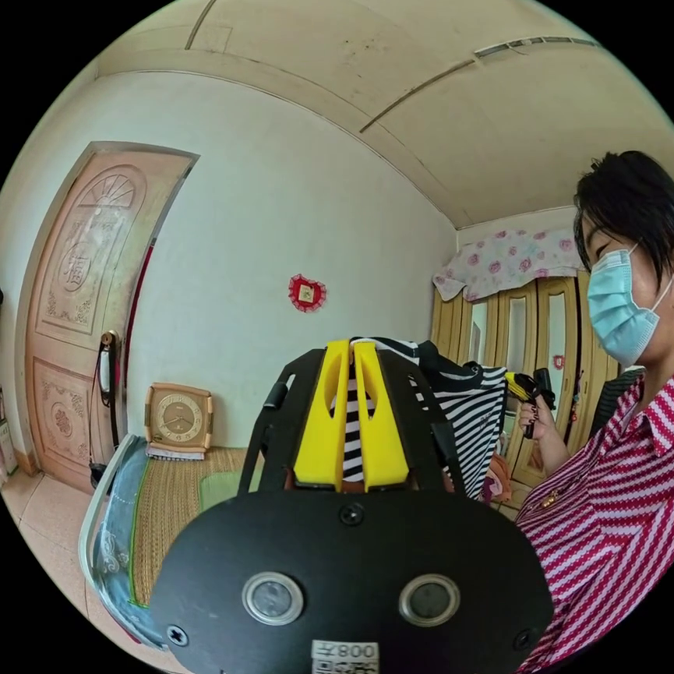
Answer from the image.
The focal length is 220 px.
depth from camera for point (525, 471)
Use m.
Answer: It's about 1.360 m away.
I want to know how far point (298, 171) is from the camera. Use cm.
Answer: Depth: 174.9 cm.
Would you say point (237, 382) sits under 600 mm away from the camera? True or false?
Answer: false
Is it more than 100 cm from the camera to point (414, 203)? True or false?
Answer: true
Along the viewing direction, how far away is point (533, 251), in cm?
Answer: Roughly 157.8 cm.
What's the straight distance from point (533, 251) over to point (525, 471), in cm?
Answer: About 222.3 cm.
